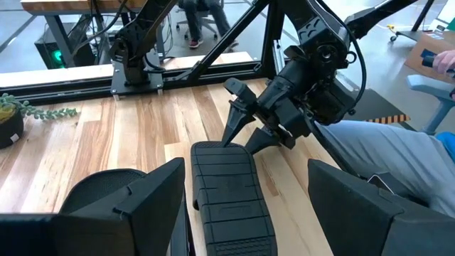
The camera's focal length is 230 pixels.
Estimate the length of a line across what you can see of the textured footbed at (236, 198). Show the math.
Physical size: about 9.9 cm
Edge pixels: (199, 209), (261, 191)
Size in the image = sqrt((261 - 199)^2 + (209 - 191)^2) = 65 px
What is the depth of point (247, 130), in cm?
51.0
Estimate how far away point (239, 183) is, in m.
0.368
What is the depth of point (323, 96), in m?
0.374
